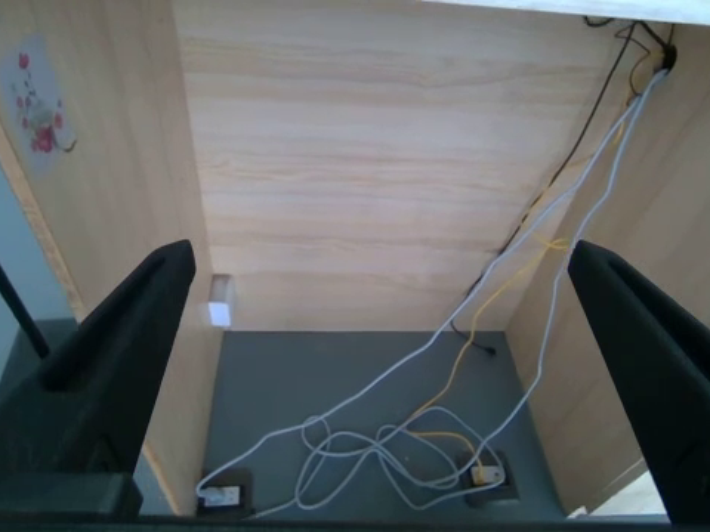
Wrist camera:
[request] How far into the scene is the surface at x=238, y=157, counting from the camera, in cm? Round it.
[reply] 87 centimeters
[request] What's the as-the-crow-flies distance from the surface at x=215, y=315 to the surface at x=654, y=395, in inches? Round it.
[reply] 39 inches
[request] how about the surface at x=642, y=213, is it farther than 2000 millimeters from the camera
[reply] no
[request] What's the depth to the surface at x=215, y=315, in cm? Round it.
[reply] 101 centimeters
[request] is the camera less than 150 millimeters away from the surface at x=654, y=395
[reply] yes
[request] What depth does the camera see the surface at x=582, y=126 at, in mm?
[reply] 894 millimeters
